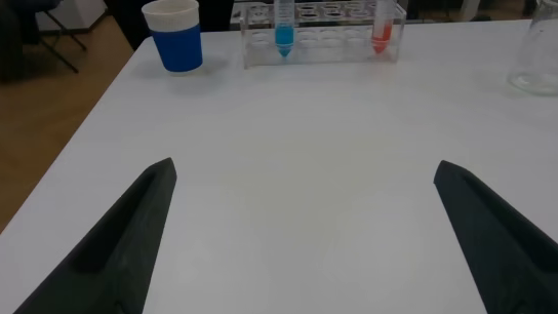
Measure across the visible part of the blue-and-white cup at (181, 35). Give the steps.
True size ≈ 6.3 cm
Edge pixels: (153, 37), (199, 34)
Size in the image = √((199 − 153)² + (37 − 34)²) = 46 px
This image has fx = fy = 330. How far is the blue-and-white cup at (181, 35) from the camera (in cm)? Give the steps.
Depth = focal length × true size / size in the image = 330 × 6.3 / 46 = 45.2 cm
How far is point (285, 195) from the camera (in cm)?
30.6
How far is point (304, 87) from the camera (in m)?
0.459
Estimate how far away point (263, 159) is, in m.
0.344
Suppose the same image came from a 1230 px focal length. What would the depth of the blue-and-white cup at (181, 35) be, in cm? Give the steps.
Depth = focal length × true size / size in the image = 1230 × 6.3 / 46 = 168.5 cm
